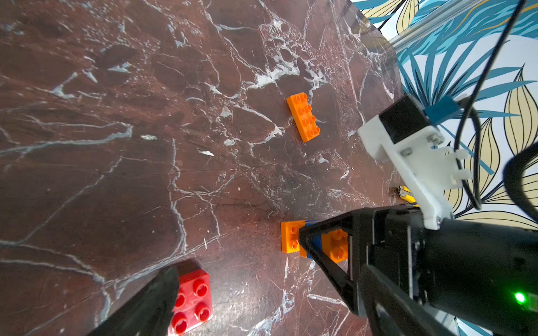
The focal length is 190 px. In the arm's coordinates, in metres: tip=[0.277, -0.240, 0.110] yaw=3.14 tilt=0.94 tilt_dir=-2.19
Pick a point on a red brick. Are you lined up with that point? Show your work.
Red brick: at (193, 303)
Spot straight below the gripper: (201, 250)
Gap right in the image ≈ -0.010 m
Gap up in the image ≈ -0.032 m
Image right, in the arm's axes = (cos(yaw), sin(yaw)) = (cos(3.14), sin(3.14)) = (-1.000, 0.002)
Image up, in the arm's axes = (-sin(yaw), cos(yaw)) = (-0.002, -1.000)
Move = gap right · image right + gap up · image up = -0.010 · (-1.000, 0.002) + (-0.032) · (-0.002, -1.000) = (0.010, 0.032) m
New position = tip + move = (0.277, -0.240) + (0.010, 0.032) = (0.287, -0.208) m
Distance to move = √(0.010² + 0.032²) = 0.034 m
Lined up (within 0.02 m)? 0.034 ≥ 0.02, so no
